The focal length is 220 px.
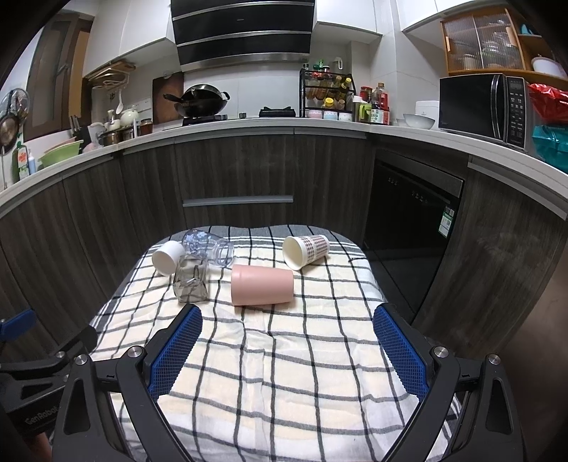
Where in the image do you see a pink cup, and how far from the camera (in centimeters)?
(262,285), 36.8 centimeters

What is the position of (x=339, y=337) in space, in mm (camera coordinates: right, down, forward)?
(86, 152, 328)

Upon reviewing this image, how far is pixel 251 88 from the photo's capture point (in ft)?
4.17

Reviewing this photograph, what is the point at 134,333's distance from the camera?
30.5cm

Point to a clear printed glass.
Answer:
(208, 246)

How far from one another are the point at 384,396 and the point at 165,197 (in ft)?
4.12

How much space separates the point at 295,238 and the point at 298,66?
145.5 centimetres

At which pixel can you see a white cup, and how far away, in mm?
(166, 257), 432 mm

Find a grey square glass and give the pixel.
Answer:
(190, 281)

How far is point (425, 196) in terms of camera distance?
0.62 m

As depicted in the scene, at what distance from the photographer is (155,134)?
0.87 m

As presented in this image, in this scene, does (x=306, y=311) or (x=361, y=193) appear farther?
(x=361, y=193)

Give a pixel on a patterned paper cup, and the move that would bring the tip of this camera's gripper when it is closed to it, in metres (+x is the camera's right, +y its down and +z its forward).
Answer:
(306, 250), offset (0.040, -0.024, 0.335)

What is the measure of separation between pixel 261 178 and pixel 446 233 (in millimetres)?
859

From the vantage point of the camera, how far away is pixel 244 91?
1.28 meters

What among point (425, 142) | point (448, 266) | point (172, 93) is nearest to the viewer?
point (448, 266)

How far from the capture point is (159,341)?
0.242 feet

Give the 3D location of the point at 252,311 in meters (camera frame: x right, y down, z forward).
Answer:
(-0.063, 0.123, 0.384)

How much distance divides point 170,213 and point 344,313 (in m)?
1.11

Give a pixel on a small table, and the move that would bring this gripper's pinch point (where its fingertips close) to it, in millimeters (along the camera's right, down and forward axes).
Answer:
[355, 249], offset (183, -22, 443)

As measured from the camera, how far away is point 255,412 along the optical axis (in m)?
0.22

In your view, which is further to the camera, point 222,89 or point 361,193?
point 222,89

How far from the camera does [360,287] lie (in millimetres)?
439
